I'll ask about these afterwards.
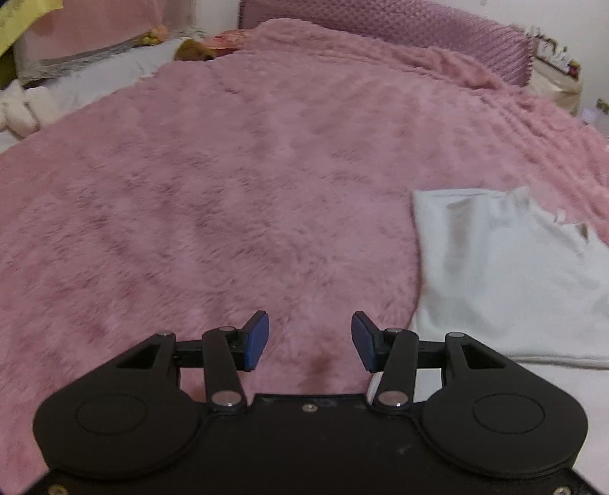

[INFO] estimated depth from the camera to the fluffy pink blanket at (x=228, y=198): 11.5 in
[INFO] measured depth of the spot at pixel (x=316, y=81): 26.8 in
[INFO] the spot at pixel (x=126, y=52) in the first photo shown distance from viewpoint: 33.8 in
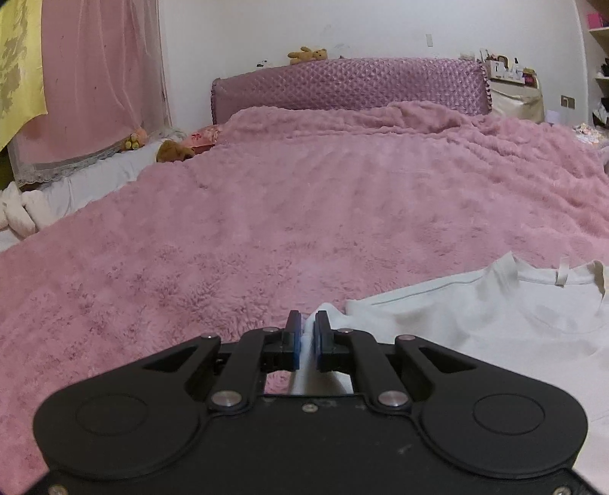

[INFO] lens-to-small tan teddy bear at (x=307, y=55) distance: 68.1 in
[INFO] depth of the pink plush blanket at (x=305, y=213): 18.8 in
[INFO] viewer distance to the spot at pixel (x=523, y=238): 12.7 in
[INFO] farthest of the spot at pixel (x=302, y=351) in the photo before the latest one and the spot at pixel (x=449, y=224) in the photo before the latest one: the spot at pixel (x=449, y=224) in the photo before the latest one
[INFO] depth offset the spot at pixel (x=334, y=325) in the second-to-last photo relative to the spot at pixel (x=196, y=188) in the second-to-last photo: -3.9 in
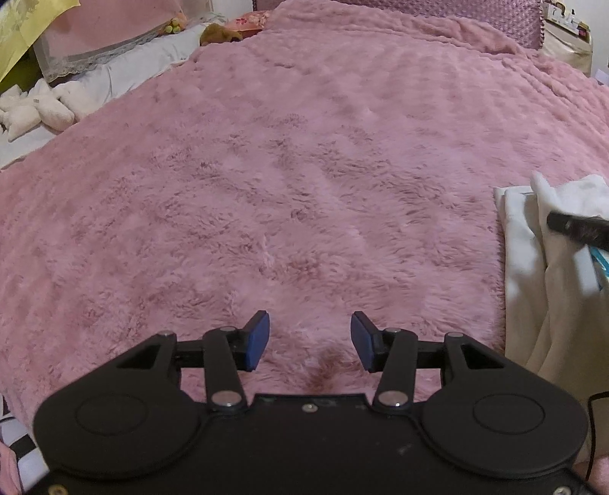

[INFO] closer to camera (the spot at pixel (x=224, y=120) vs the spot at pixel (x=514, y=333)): the spot at pixel (x=514, y=333)
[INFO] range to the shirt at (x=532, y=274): 7.9 in
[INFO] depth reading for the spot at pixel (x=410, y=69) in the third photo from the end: 41.9 in
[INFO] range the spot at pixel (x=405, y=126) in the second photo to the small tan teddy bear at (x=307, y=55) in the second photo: 40.5 in
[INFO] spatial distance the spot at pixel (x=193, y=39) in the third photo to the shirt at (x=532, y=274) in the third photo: 62.2 in
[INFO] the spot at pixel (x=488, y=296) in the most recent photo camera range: 8.2 in
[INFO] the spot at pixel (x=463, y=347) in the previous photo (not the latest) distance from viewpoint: 7.4 in
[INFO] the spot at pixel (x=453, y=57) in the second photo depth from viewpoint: 60.6 in
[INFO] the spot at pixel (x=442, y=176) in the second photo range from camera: 23.2 in
